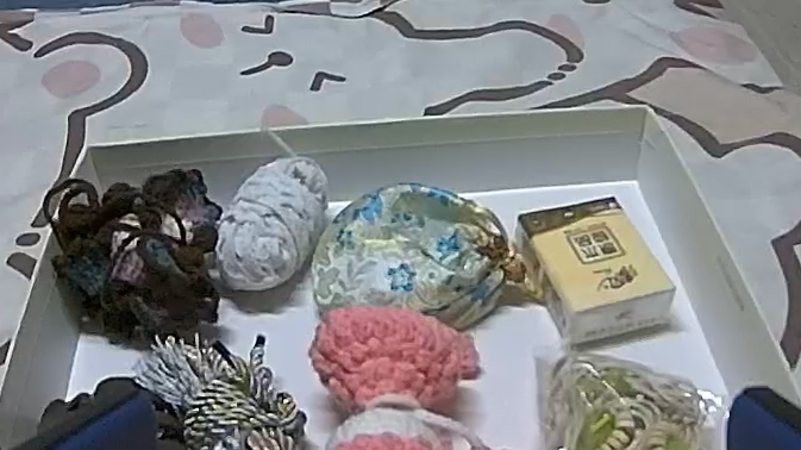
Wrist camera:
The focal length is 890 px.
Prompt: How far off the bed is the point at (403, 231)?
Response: It's 3.5 cm up.

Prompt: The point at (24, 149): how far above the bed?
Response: It's 0.0 cm up.

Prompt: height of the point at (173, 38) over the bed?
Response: It's 0.0 cm up.

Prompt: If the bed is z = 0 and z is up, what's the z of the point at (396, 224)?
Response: It's 3.5 cm up.

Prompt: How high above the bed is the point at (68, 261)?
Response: It's 3.9 cm up.

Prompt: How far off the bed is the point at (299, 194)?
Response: It's 3.6 cm up.

